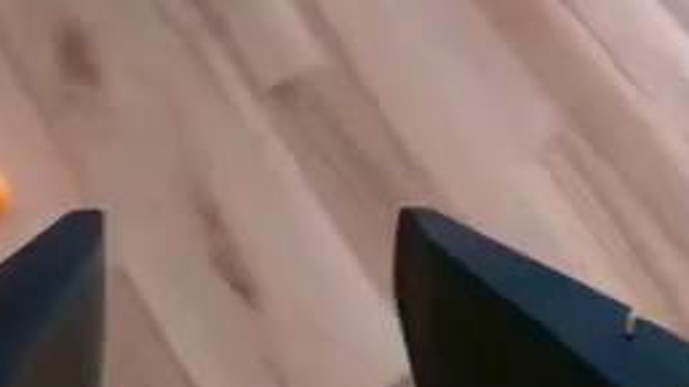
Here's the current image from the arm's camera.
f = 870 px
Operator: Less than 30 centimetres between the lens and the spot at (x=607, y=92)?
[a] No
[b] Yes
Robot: [a] No
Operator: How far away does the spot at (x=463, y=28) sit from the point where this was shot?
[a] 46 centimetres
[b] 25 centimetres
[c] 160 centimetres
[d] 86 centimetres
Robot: [a] 46 centimetres
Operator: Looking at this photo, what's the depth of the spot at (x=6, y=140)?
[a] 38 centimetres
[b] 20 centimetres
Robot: [a] 38 centimetres
